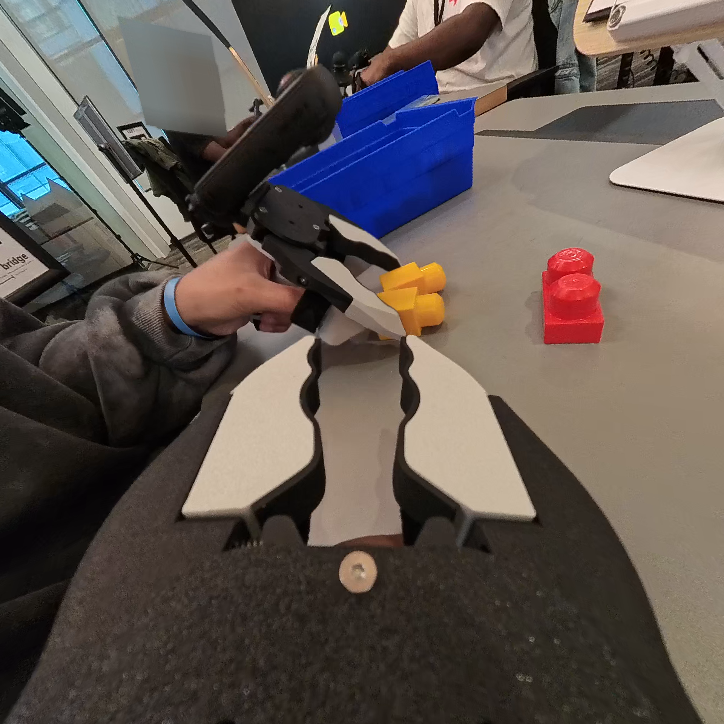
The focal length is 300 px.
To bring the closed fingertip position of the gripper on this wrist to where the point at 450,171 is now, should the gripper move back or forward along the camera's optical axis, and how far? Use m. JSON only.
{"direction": "forward", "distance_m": 0.275}

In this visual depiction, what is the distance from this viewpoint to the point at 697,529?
0.409ft

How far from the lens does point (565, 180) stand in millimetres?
366

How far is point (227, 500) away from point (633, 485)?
176mm

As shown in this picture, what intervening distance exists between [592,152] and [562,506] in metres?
0.511

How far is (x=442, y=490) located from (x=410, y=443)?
0.014 m

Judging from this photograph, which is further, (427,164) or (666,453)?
(427,164)

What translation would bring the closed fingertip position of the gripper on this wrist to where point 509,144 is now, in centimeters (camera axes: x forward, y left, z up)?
(38.0, -25.4, 36.6)

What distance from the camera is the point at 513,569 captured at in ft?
0.163

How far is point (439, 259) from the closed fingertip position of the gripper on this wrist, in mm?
240

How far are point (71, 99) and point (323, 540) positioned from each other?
570.7 cm

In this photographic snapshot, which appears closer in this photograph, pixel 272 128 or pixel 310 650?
pixel 310 650

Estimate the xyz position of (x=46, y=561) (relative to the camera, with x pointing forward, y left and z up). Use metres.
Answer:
(0.195, 0.202, -0.128)

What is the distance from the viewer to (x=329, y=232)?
10.53 inches

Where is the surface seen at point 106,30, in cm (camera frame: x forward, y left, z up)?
(335.0, 281.3, 365.8)

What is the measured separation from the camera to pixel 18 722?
1.51 inches

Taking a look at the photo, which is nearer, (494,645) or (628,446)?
(494,645)

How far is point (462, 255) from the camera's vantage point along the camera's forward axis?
0.332 metres

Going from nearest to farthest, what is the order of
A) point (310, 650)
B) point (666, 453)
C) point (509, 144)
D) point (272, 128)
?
point (310, 650) → point (666, 453) → point (272, 128) → point (509, 144)

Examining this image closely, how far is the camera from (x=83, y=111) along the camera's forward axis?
1.411 meters

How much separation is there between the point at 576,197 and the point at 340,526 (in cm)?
40.1

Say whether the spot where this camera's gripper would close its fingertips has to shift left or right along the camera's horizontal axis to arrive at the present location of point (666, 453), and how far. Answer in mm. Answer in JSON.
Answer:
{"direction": "right", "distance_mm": 147}

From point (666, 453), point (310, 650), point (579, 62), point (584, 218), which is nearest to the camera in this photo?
point (310, 650)

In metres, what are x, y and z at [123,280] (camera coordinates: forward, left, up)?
(0.273, 0.214, 0.073)

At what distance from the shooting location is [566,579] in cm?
5.2

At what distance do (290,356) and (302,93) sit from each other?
6.07 inches

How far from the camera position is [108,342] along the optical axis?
24.9 centimetres
